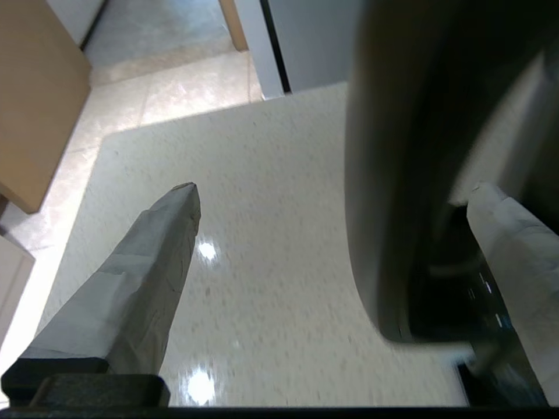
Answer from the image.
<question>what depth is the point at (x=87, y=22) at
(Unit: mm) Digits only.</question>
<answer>2933</answer>
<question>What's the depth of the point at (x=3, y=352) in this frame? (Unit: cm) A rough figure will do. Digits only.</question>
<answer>138</answer>
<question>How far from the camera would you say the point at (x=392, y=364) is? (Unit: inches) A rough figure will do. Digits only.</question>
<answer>9</answer>
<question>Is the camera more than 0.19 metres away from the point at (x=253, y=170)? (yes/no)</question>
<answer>Yes.</answer>
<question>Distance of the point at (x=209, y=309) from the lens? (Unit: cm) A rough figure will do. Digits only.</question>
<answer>27</answer>
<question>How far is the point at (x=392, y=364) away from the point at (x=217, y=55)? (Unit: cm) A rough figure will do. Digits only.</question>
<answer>250</answer>
